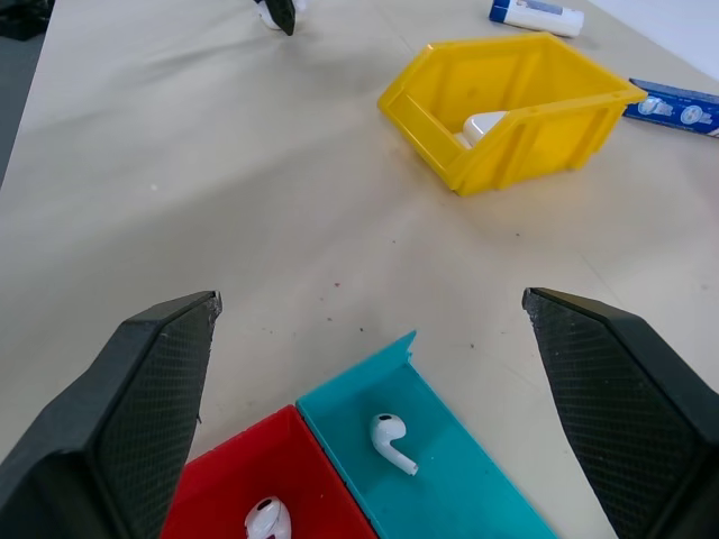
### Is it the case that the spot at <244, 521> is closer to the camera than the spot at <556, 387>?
no

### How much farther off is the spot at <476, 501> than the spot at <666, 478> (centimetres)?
Just about 15.4 centimeters.

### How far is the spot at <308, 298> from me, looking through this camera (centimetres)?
Estimated at 29.4 centimeters.

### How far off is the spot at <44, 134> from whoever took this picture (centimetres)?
Maybe 37.8 centimeters.

